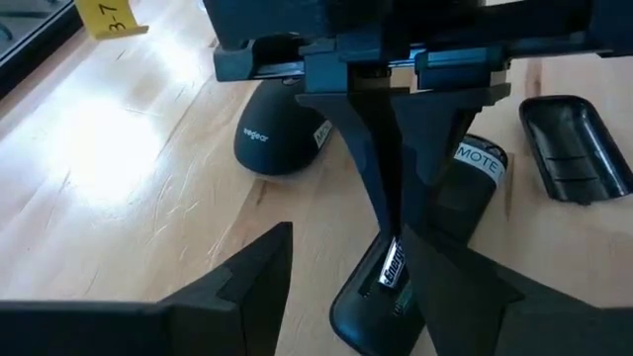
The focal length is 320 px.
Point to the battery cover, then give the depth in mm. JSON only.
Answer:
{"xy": [573, 146], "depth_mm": 184}

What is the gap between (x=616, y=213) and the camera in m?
0.173

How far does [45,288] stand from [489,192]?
0.278 m

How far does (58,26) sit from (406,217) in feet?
1.521

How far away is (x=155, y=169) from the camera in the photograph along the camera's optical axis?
24.5 centimetres

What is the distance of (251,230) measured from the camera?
0.204 meters

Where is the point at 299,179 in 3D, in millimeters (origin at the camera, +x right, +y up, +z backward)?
(-13, 1, -219)

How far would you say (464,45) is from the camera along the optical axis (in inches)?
4.24

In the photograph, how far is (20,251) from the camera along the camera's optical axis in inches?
8.82

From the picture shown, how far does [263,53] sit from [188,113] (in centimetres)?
14.7

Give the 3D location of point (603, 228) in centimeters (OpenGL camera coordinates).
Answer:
(15.3, -2.6, -17.0)

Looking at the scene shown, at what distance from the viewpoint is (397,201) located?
14.9 cm

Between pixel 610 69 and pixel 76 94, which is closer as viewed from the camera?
pixel 610 69

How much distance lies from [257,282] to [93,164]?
0.262 metres

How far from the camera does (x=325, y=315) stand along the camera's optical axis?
0.556 feet

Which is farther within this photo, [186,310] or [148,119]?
[148,119]

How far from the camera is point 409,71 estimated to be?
0.846ft

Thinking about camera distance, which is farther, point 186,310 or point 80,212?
point 80,212

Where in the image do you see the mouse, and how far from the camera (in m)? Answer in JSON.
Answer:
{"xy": [279, 138], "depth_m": 0.204}
